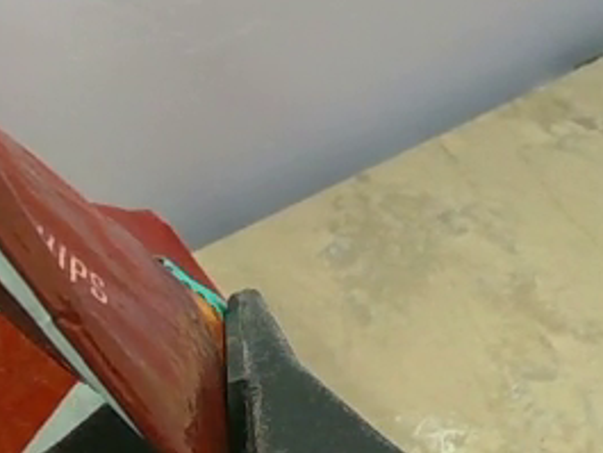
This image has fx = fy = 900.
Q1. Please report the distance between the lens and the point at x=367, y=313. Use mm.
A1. 553

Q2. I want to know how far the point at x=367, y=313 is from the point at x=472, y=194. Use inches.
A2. 4.8

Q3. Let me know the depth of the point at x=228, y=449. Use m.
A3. 0.087

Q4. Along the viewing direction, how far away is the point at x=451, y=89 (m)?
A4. 0.699

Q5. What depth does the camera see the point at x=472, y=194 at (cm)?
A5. 61.5

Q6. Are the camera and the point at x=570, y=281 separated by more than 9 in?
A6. yes

